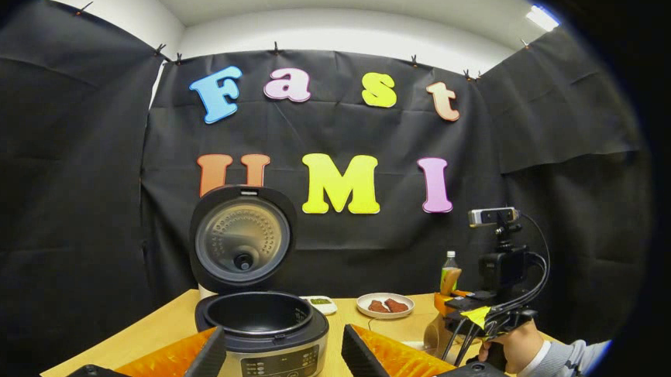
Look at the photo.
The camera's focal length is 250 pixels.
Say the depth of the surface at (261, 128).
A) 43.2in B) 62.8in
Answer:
A
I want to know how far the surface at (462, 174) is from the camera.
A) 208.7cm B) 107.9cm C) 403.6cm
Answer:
B
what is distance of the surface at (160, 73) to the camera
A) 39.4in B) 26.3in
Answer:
A
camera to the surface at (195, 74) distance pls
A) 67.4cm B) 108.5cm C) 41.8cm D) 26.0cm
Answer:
B
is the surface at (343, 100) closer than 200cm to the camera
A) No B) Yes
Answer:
B
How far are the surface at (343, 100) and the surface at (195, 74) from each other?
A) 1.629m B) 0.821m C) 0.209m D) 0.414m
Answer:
B
